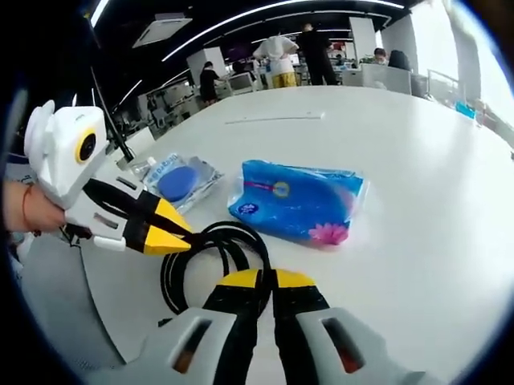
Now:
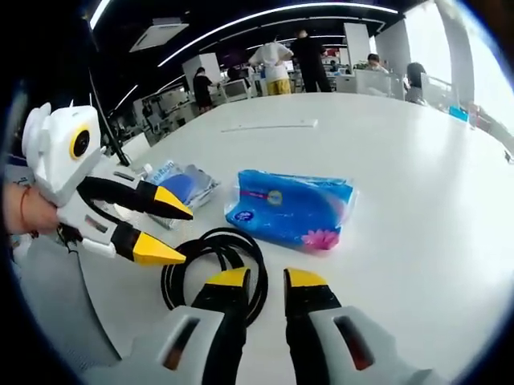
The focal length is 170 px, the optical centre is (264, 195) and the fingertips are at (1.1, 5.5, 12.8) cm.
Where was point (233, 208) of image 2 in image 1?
[237, 200]
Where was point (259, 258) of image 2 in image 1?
[264, 253]
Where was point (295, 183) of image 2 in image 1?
[303, 174]
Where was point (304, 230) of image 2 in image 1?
[312, 224]
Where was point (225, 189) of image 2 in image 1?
[228, 181]
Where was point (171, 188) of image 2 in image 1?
[174, 180]
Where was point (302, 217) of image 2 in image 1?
[309, 210]
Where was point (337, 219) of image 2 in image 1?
[347, 212]
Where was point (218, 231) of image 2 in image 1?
[220, 225]
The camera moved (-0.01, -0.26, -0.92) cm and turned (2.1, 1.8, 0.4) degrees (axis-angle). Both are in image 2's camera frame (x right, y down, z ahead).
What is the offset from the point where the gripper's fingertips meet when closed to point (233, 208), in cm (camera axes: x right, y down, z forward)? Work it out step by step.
Match in image 1: (237, 200)
Lens distortion: small
With the camera's turn undone = (237, 200) rotated by (-2.1, -1.8, -0.4) degrees = (231, 206)
Parallax in x = 231 - 233 = -2 px, too small to triangulate
Depth by eye: about 20.7 cm
Right of the camera = (x - centre x) * depth / focal length = (233 - 264) * 20.7 / 170 = -3.8 cm
Down from the camera = (y - centre y) * depth / focal length = (208 - 195) * 20.7 / 170 = 1.6 cm
From the fingertips = (right, down, depth) - fingertips = (-3.8, 1.6, 20.7) - (1.1, 5.5, 12.8) = (-4.9, -3.9, 7.9) cm
Is that point where the fingertips would close? no
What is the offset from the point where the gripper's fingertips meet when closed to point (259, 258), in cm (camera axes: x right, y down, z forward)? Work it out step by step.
Match in image 1: (264, 253)
Lens distortion: small
With the camera's turn undone = (264, 253) rotated by (-2.1, -1.8, -0.4) degrees = (259, 260)
Parallax in y = 260 - 258 = 2 px, too small to triangulate
Depth by eye: about 14.9 cm
Right of the camera: about -0.4 cm
Down from the camera: about 5.9 cm
From the fingertips = (right, down, depth) - fingertips = (-0.4, 5.9, 14.9) - (1.1, 5.5, 12.8) = (-1.5, 0.4, 2.1) cm
Is that point where the fingertips would close? no
